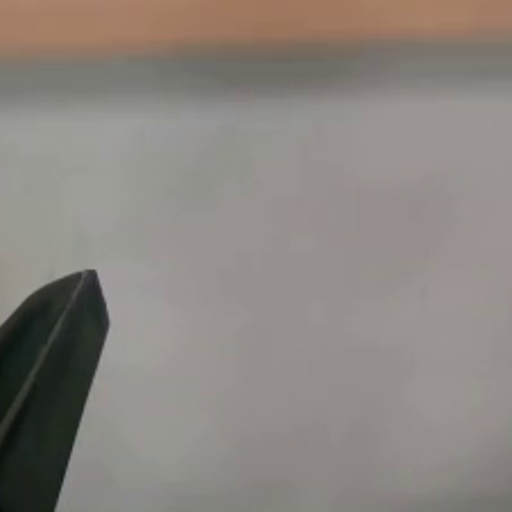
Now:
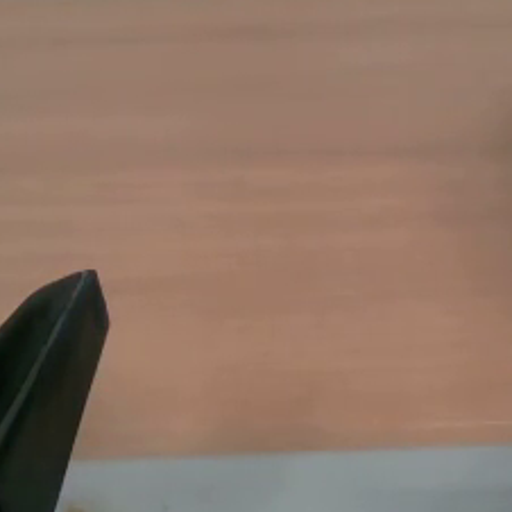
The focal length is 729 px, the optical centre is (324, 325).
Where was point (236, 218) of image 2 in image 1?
out of view
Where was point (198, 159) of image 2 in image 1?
out of view
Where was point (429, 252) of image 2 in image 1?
out of view
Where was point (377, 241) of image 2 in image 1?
out of view
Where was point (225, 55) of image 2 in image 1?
out of view
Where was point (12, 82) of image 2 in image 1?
out of view
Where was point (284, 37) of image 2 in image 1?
out of view
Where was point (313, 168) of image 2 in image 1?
out of view
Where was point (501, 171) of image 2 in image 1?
out of view
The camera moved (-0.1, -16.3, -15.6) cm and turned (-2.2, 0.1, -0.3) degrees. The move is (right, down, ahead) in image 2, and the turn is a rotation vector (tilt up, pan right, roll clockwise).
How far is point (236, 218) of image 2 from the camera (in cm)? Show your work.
Match in image 1: out of view, so can't triangulate
Estimated depth ≈ 45.9 cm
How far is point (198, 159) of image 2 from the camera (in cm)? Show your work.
Match in image 1: out of view, so can't triangulate
Estimated depth ≈ 50.7 cm
